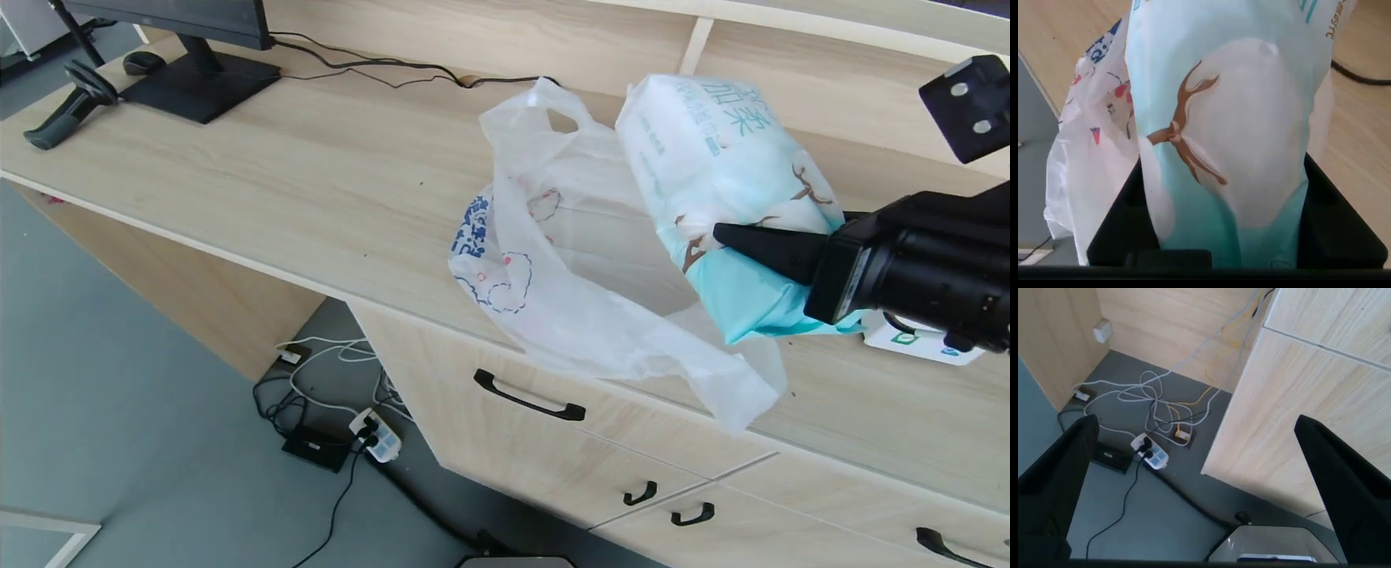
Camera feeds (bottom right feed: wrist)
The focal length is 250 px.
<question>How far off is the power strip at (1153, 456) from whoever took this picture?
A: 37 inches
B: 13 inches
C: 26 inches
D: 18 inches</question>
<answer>A</answer>
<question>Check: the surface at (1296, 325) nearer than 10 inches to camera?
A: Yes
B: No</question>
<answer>B</answer>
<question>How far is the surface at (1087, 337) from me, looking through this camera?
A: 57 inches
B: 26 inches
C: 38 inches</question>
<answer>C</answer>
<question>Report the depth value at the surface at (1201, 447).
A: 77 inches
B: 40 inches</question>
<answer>B</answer>
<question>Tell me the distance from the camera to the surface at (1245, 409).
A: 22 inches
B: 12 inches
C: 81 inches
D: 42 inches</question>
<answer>A</answer>
